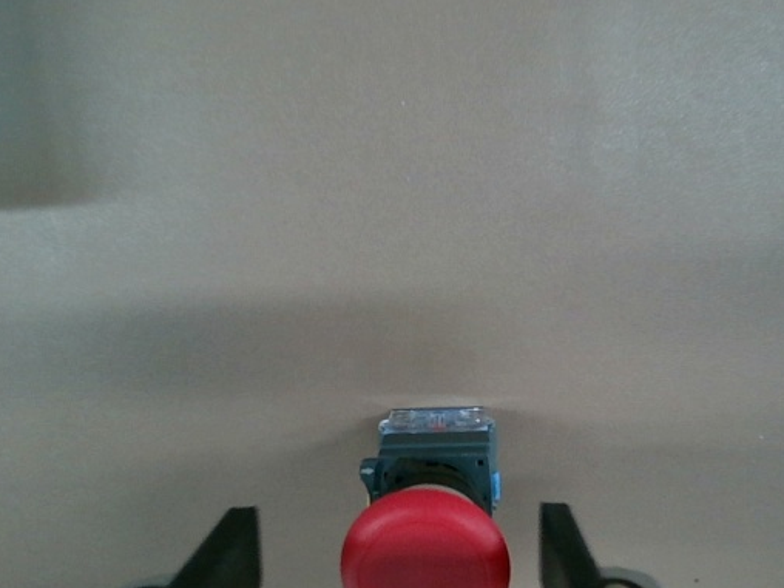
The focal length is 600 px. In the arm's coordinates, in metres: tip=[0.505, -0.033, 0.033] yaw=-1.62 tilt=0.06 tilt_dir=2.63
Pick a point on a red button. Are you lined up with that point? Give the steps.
Red button: pixel (425, 557)
Spot straight below the gripper: (401, 529)
Error right in the image ≈ 0.009 m
Error up in the image ≈ 0.009 m (as if seen from straight overhead; perspective puts the point's pixel below the landing spot)
Image right, in the arm's axes = (cos(yaw), sin(yaw)) = (cos(-1.62), sin(-1.62)) = (-0.049, -0.999)
Image up, in the arm's axes = (-sin(yaw), cos(yaw)) = (0.999, -0.049)
Move = error right × image right + error up × image up = 0.009 × (-0.049, -0.999) + 0.009 × (0.999, -0.049) = (0.009, -0.009) m
New position = tip + move = (0.505, -0.033) + (0.009, -0.009) = (0.514, -0.042) m
Distance to move = √(0.009² + (-0.009)²) = 0.013 m
Lined up (within 0.02 m)? 0.013 < 0.02, so yes
